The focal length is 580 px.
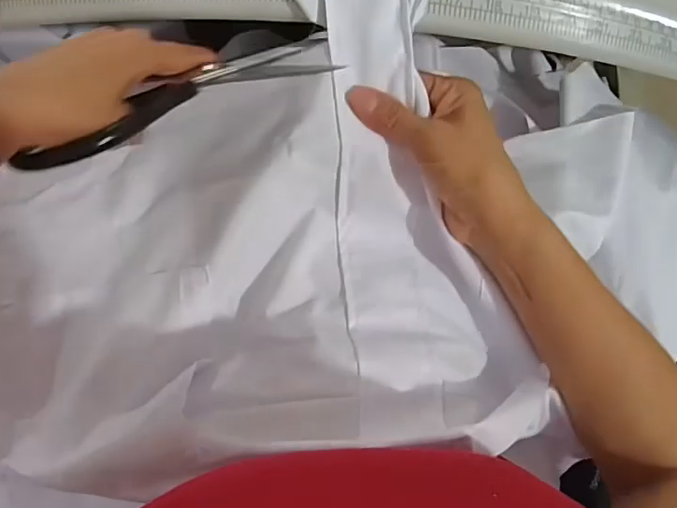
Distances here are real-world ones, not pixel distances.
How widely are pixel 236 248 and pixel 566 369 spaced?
0.703 feet

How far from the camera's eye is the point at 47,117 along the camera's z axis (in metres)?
0.232

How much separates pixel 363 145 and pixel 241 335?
141 mm

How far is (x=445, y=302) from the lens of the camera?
1.183 ft

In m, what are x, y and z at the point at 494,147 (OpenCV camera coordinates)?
(0.086, -0.057, 0.305)

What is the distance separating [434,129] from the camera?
11.86 inches

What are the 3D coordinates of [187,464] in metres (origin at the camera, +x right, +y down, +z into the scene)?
(-0.080, 0.116, 0.296)

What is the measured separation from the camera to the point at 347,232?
365 millimetres

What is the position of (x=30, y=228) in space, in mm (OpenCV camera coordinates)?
(-213, -19, 362)

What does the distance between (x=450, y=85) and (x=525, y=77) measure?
0.584ft

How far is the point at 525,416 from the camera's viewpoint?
308 mm

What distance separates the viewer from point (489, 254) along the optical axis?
325 mm

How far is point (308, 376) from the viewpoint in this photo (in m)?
0.319

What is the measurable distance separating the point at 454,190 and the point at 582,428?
170mm

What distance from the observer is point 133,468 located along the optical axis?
0.307 m

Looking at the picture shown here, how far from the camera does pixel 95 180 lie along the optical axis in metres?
0.370
